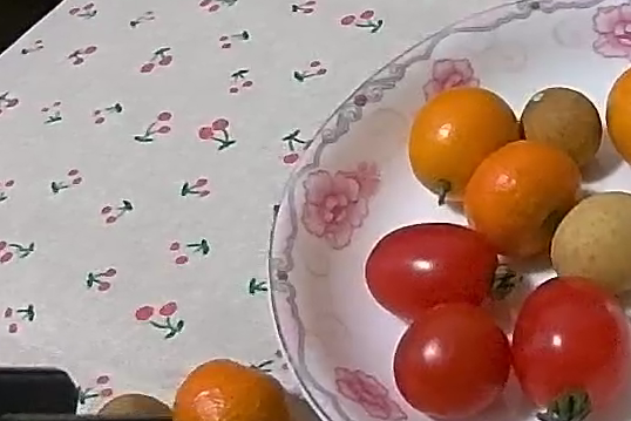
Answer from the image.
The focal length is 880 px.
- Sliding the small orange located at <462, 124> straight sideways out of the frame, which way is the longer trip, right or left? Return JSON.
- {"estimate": "left"}
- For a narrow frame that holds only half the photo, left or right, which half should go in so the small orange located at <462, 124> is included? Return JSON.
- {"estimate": "right"}
